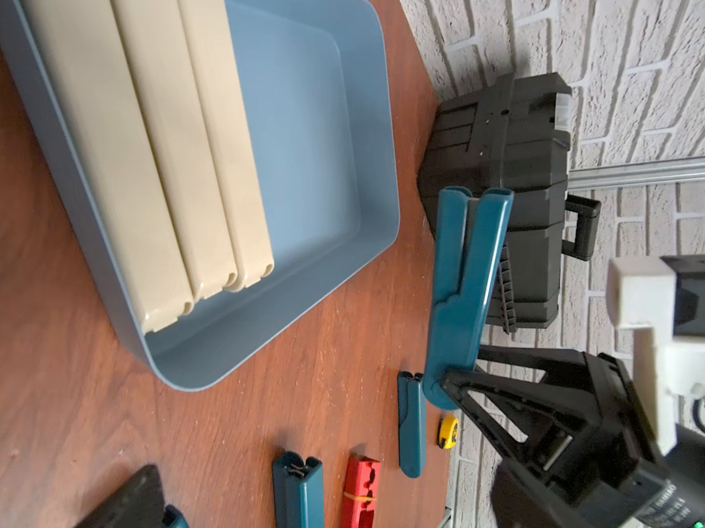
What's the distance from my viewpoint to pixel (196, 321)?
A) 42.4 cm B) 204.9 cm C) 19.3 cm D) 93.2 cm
C
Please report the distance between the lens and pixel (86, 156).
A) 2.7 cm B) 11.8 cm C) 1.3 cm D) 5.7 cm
B
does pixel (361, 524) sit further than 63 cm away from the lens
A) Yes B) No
B
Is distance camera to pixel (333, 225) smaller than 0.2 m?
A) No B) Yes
A
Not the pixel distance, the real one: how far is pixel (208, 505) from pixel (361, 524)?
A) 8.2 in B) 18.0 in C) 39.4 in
A
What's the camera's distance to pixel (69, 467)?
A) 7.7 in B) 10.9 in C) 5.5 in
C
